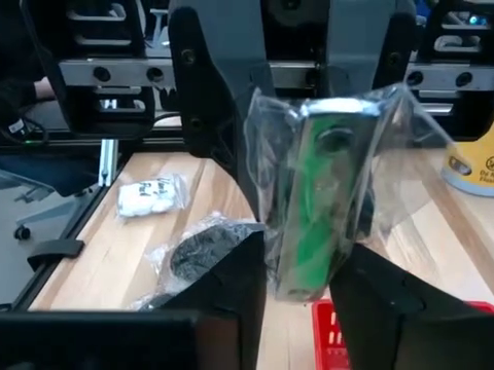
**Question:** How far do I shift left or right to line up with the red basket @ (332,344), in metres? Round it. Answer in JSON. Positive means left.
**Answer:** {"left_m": -0.05}

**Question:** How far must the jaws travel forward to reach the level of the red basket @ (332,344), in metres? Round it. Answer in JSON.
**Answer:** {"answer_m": 0.14}

